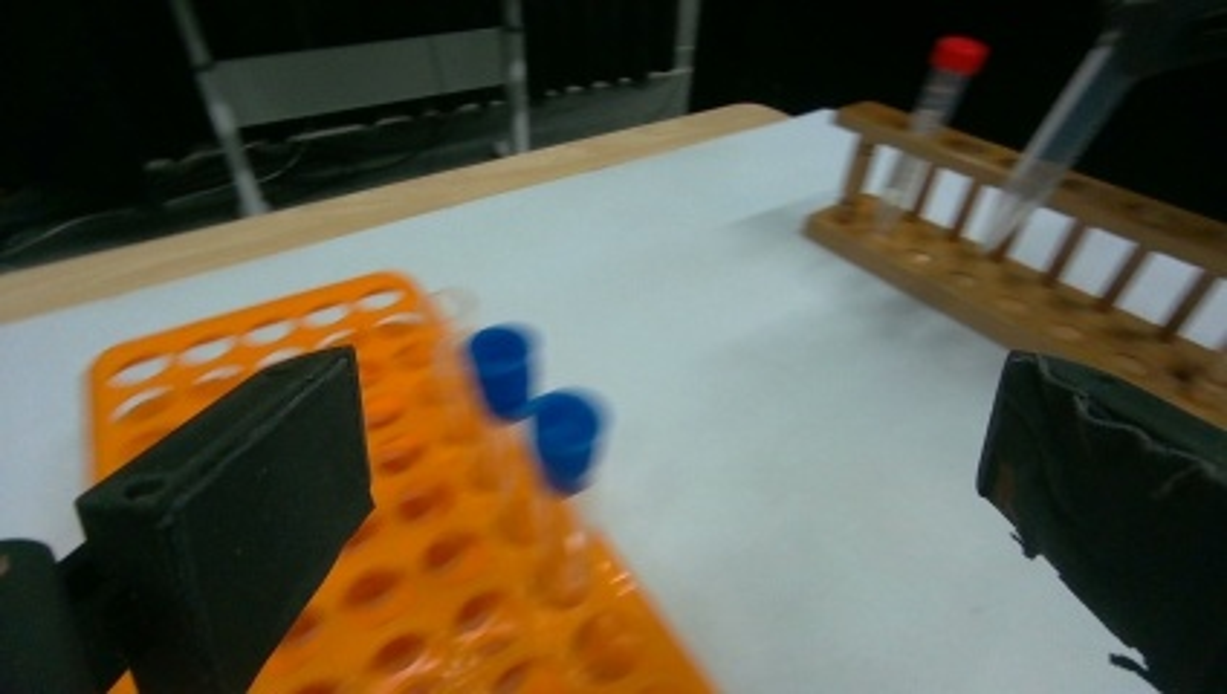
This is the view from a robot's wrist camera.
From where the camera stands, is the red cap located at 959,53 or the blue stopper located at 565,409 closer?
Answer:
The blue stopper.
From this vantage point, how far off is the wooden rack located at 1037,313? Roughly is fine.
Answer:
0.34m.
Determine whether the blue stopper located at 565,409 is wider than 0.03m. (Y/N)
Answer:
N.
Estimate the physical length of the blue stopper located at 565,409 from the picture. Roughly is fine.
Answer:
0.02m.
